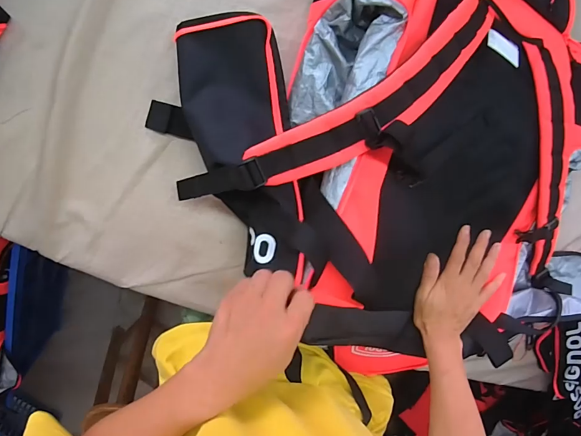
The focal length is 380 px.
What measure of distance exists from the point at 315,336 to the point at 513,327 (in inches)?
13.30

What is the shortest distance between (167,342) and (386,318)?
12.23 inches

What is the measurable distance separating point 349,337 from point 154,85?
0.423m

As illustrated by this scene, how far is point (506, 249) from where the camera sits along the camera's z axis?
0.521 m

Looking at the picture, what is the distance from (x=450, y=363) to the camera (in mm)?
466

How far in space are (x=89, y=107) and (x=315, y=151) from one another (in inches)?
12.40

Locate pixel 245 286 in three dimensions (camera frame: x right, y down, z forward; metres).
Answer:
(-0.043, 0.066, 0.365)

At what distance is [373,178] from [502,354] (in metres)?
0.369

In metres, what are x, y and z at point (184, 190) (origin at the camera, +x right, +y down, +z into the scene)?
(-0.128, -0.035, 0.454)

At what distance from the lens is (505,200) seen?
0.503m

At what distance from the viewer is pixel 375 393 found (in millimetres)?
547

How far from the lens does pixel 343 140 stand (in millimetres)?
392

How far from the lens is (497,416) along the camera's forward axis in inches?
40.66

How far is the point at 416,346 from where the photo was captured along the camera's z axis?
1.761 ft

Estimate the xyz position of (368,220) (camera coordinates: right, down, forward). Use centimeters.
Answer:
(8.8, 0.3, 42.9)

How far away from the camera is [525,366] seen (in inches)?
26.30

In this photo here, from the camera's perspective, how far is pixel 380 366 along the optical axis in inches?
23.42
